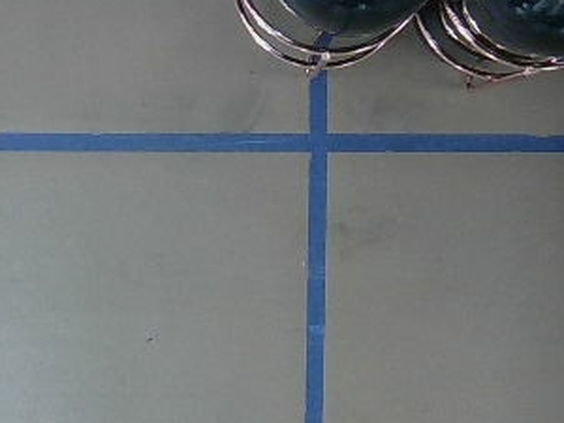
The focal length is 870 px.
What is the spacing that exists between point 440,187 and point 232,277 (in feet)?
0.409

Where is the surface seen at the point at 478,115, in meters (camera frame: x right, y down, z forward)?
(0.107, -0.052, 0.475)

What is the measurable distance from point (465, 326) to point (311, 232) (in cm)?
10.1

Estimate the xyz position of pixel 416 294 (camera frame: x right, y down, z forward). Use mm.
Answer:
(74, 46, 480)

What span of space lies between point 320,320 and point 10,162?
7.46 inches

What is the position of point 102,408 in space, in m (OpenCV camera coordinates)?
(-0.100, 0.110, 0.480)

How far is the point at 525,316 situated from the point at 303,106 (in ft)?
0.556

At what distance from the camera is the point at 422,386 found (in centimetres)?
48.3

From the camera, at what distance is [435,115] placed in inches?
18.67

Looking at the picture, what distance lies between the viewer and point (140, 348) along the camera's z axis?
478 millimetres

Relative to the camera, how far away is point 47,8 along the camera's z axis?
18.32 inches

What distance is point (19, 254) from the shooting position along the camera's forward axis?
0.473 m

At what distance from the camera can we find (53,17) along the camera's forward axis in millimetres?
466

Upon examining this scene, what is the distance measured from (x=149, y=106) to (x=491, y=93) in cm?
18.5

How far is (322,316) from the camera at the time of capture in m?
0.480

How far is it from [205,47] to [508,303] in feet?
0.712

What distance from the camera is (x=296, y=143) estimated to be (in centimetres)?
47.3

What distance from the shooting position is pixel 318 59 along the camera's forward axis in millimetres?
463
